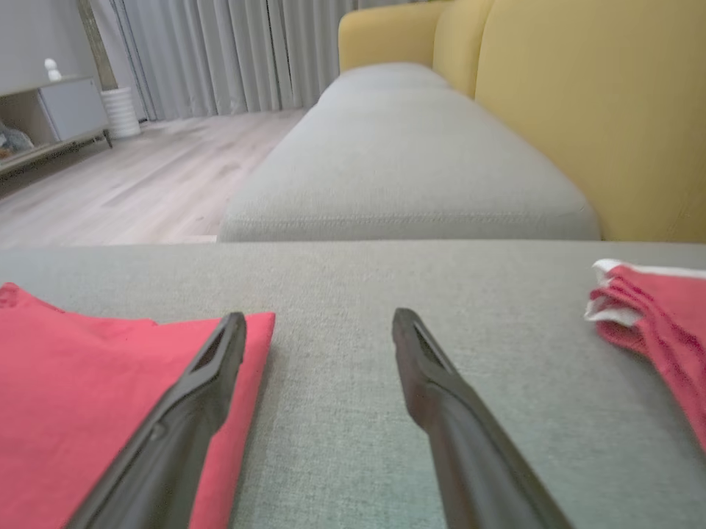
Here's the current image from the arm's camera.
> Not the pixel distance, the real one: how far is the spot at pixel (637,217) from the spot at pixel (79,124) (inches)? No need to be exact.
116
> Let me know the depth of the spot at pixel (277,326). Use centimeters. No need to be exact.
24
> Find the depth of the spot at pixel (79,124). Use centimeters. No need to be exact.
227
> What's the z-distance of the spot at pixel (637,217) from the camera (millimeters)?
494
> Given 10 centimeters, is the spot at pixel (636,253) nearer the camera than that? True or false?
False.
